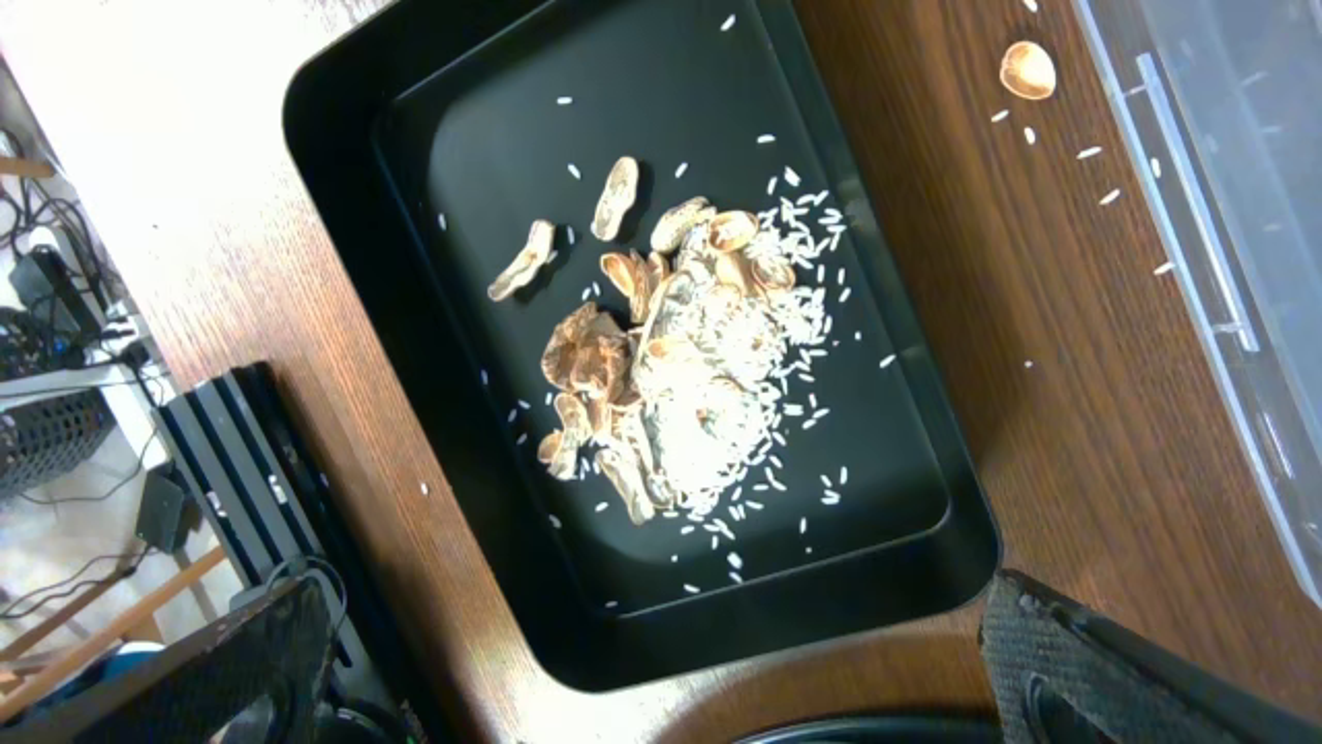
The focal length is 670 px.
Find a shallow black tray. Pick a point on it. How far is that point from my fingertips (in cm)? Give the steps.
Where the fingertips would meet: pixel (656, 611), depth ≈ 9.5 cm
Shallow black tray: pixel (428, 131), depth ≈ 27.8 cm
Forward = object depth - fingertip depth = 27.8 - 9.5 = 18.3 cm
Right of the fingertips ≈ -9.7 cm
Down from the fingertips ≈ -13.5 cm
Straight-line distance = sqrt(forward^2 + right^2 + down^2) = sqrt(18.3^2 + (-9.7)^2 + (-13.5)^2) = 24.7 cm
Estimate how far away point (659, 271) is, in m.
0.26
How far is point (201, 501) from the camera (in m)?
0.33
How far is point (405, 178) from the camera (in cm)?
28.5
